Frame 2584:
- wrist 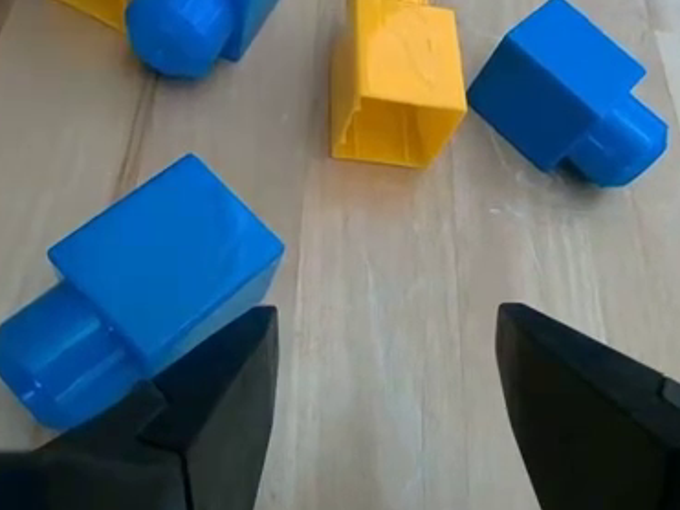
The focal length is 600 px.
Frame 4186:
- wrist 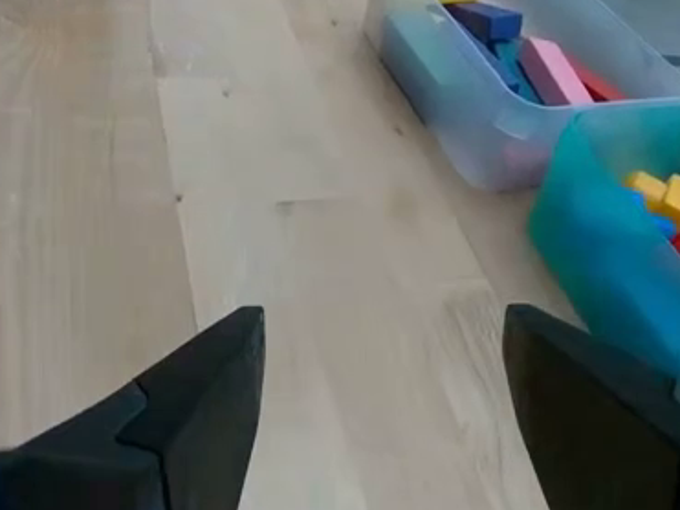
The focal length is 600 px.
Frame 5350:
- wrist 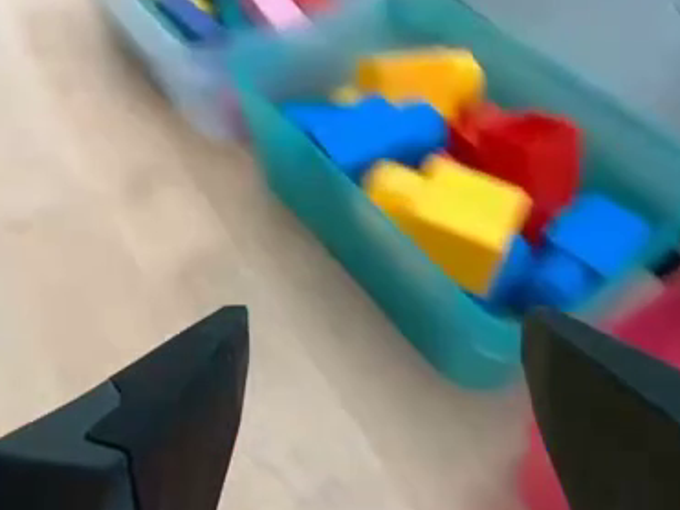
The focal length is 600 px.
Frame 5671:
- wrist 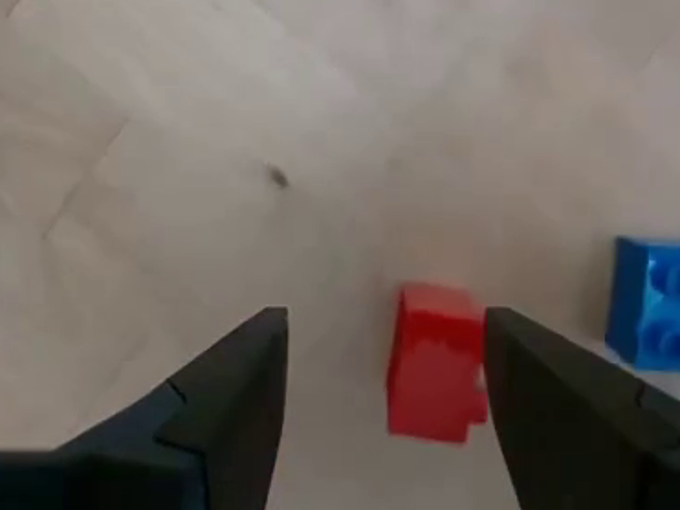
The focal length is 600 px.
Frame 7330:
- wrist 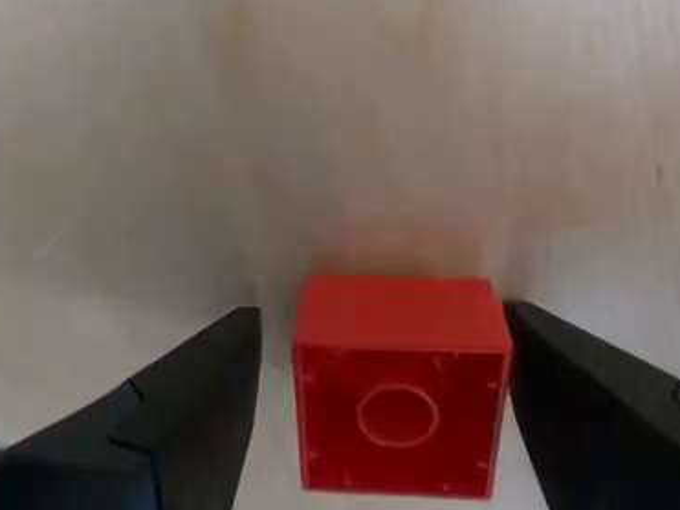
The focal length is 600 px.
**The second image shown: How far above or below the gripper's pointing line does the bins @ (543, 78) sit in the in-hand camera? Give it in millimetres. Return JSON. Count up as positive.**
{"up_mm": 15}

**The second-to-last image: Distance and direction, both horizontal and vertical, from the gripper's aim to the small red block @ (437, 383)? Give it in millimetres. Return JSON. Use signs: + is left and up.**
{"left_mm": -16, "up_mm": -32}

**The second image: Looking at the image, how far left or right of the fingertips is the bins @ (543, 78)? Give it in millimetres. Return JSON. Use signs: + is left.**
{"left_mm": -114}

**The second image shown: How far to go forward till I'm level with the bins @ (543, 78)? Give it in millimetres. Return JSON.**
{"value_mm": 258}

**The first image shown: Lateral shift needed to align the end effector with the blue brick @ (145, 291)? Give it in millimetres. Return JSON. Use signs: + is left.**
{"left_mm": 47}

